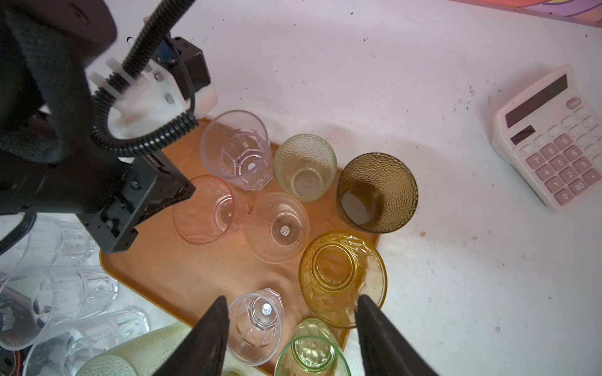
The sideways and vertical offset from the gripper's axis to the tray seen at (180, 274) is 15.6 cm left and 16.1 cm down.
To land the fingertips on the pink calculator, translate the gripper 31.5 cm right, 1.3 cm up and 20.2 cm forward.
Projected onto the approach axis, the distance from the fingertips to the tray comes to 16.4 cm.
